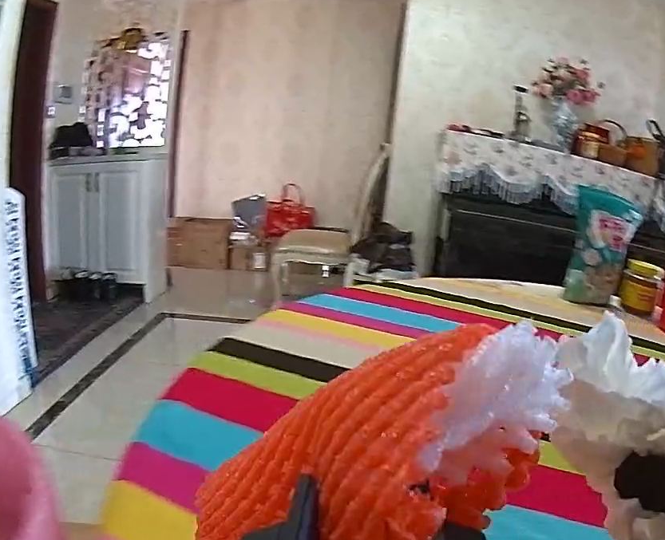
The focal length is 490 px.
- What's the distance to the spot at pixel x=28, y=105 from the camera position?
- About 272.1 centimeters.
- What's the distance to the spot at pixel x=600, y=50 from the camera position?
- About 256.2 centimeters.
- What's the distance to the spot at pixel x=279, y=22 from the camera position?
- About 393.0 centimeters.
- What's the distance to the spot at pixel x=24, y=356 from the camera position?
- About 183.9 centimeters.
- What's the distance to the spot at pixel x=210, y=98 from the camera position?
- About 414.0 centimeters.
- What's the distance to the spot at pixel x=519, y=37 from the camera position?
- About 261.3 centimeters.
